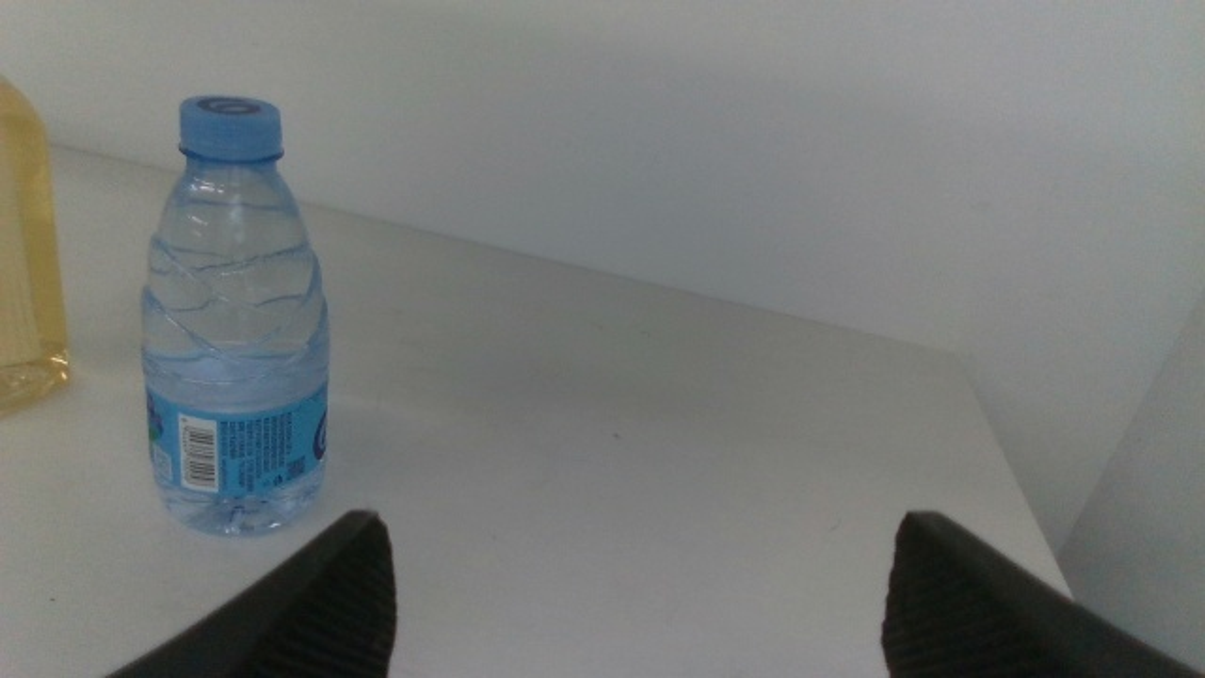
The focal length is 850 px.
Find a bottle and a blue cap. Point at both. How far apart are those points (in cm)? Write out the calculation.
Bottle: pixel (236, 336), depth ≈ 30.6 cm
Blue cap: pixel (228, 123), depth ≈ 28.2 cm
Gap in the image plane ≈ 7.1 cm
Depth gap = 30.6 - 28.2 = 2.4 cm
Total distance = √(gap in the image plane² + depth gap²) = √(7.1² + 2.4²) = 7.5 cm
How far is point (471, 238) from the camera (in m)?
0.662
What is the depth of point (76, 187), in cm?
58.7
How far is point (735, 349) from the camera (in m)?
0.582
